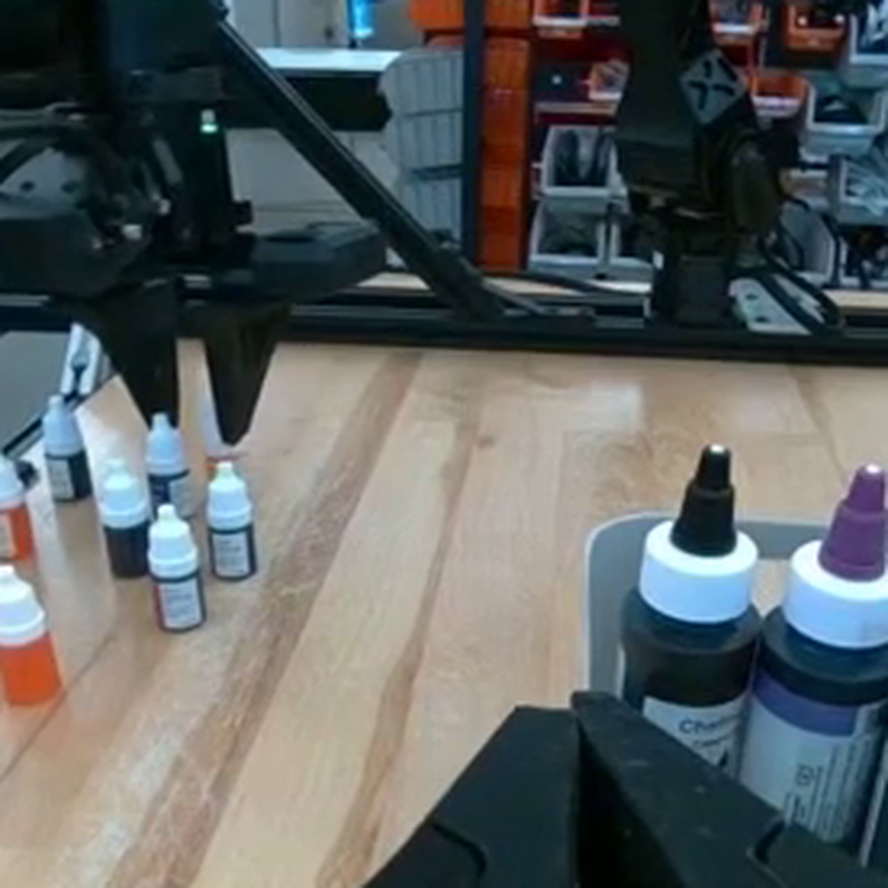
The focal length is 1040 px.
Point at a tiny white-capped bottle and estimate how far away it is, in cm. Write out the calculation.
Pixel: (230, 513)
Edge pixels: (225, 464), (235, 579)
Size in the image = √((235 - 225)² + (579 - 464)²) = 115 px
Real size ≈ 4.7 cm
Distance = focal length × real size / size in the image = 1040 × 4.7 / 115 = 42.5 cm
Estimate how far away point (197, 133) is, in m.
0.40
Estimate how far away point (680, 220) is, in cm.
64.3
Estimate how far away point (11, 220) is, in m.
0.36
